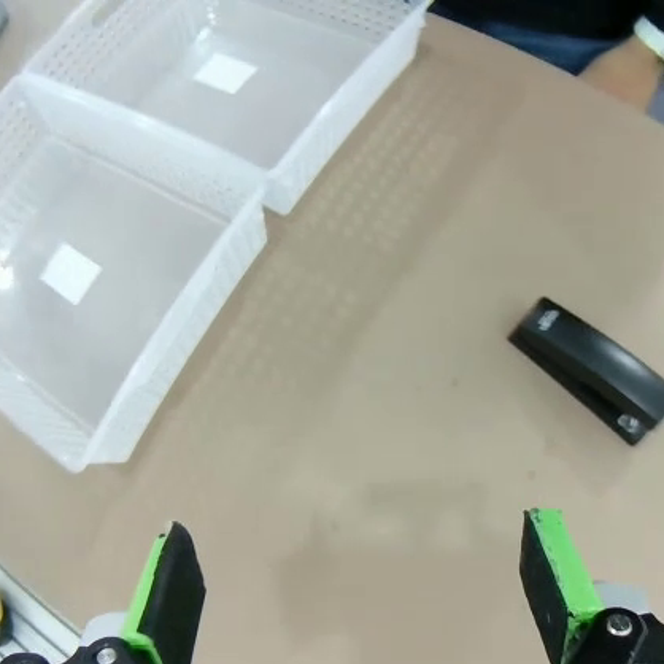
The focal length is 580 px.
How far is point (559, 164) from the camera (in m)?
0.429
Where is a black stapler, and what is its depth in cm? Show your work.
Pixel: (609, 380)
Endpoints: (531, 312), (658, 422)
Apparent size = √((658 − 531)² + (422 − 312)²) = 168 px
Physical size ≈ 10.7 cm
Distance from the camera = focal length × physical size ÷ apparent size = 580 × 10.7 ÷ 168 = 36.9 cm
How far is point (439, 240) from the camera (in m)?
0.410
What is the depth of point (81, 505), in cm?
36.0
